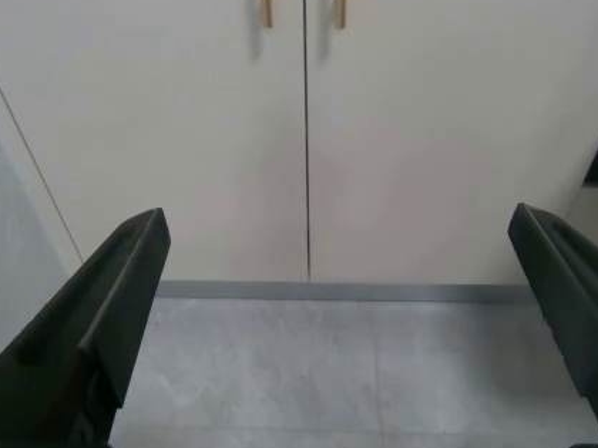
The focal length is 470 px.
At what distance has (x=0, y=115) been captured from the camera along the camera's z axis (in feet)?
2.116

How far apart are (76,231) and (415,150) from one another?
57.3 cm

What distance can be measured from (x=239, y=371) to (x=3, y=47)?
0.631 meters

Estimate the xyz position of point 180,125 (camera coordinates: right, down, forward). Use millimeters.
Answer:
(-165, -137, 655)

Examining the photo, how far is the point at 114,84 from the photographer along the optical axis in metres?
0.615

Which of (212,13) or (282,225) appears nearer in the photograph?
(212,13)

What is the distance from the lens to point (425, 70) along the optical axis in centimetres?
59.0

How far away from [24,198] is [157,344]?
1.209 ft

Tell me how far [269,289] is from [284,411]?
25.7 cm

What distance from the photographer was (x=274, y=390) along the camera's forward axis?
844 millimetres

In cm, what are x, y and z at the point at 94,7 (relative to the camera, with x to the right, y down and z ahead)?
(-23.9, -25.3, 55.3)

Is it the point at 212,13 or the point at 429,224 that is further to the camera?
the point at 429,224

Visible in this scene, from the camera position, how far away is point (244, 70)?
0.599 m

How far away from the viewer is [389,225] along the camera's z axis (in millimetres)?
772

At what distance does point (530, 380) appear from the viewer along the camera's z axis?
0.848 metres

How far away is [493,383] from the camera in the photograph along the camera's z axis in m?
0.845

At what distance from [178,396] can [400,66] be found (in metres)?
0.669

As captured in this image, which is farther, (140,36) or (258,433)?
(258,433)

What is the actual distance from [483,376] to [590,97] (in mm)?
520

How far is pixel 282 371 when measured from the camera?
871mm

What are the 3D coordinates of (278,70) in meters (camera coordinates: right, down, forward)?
(-0.026, -0.196, 0.597)
